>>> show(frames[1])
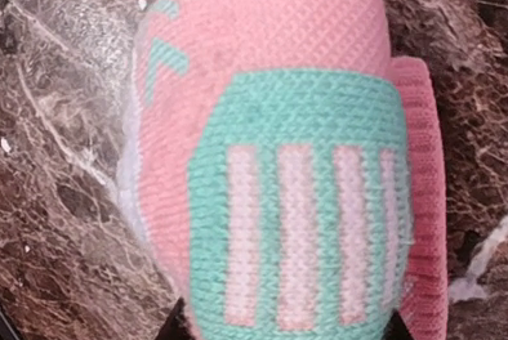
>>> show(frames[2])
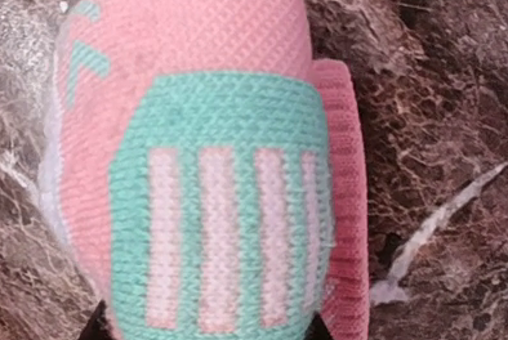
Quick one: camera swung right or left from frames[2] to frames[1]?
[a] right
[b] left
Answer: [b] left
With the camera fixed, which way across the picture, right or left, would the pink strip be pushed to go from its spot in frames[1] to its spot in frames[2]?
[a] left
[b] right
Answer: [a] left
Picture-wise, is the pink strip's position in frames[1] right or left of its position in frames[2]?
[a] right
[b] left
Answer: [a] right
